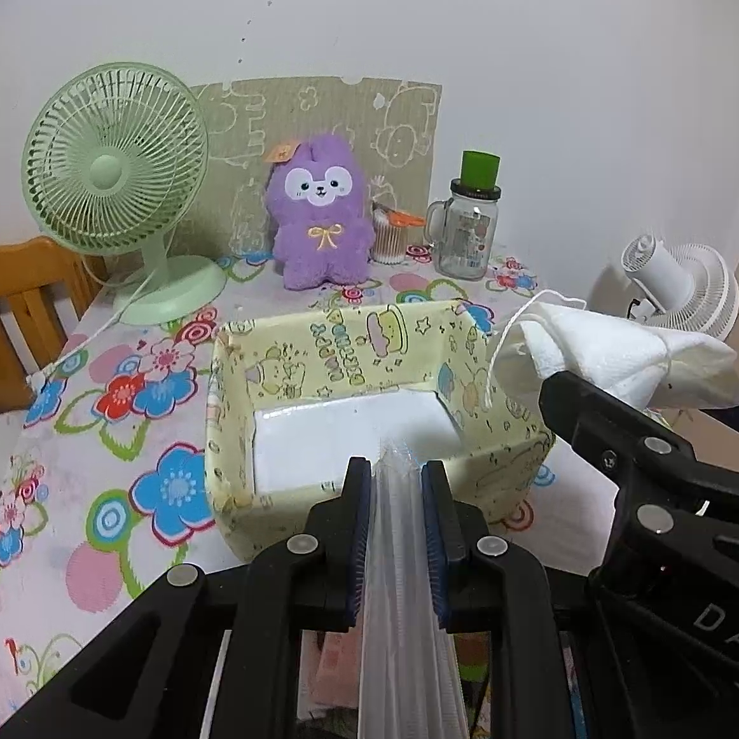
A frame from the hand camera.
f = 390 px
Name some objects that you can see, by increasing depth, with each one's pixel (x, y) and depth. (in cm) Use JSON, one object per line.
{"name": "green fan", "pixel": [114, 160], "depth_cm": 26.3}
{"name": "yellow storage box", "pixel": [437, 347], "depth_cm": 33.7}
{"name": "purple plush toy", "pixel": [315, 198], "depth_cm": 47.2}
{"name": "glass mason jar mug", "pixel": [460, 229], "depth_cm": 52.2}
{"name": "cotton swab container", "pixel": [392, 227], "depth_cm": 54.9}

